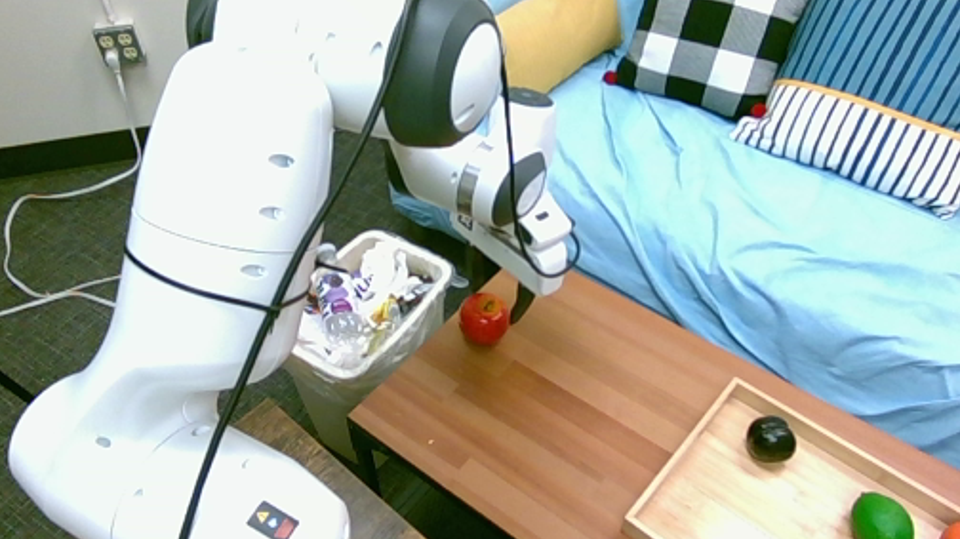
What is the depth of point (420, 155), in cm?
87.5
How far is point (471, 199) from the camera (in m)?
0.868
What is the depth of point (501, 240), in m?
1.038
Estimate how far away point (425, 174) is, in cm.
88.1
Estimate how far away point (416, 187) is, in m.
0.897
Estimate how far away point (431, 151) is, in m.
0.876
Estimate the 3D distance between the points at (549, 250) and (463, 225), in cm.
16.5
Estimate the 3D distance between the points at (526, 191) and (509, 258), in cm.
17.9
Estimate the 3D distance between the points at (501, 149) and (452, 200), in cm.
8.3
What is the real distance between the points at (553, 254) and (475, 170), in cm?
18.5
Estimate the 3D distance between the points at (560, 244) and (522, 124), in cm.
18.3
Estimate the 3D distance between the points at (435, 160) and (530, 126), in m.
0.120
